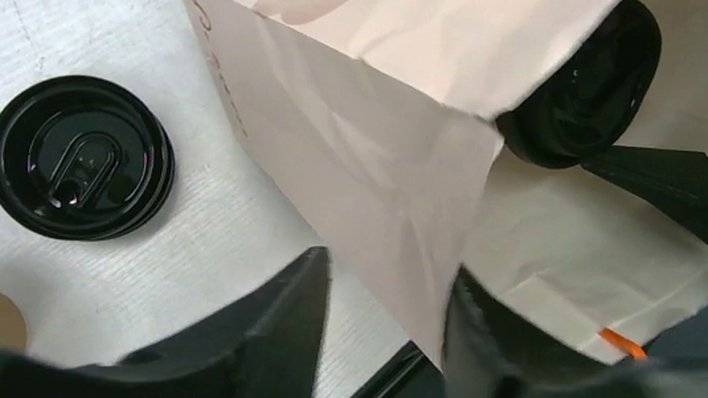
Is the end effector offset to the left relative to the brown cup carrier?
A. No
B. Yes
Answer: A
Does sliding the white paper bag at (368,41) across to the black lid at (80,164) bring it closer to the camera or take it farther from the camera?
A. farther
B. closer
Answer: A
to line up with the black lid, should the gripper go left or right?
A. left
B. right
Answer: A
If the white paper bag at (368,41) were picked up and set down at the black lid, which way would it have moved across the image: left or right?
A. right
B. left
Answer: B
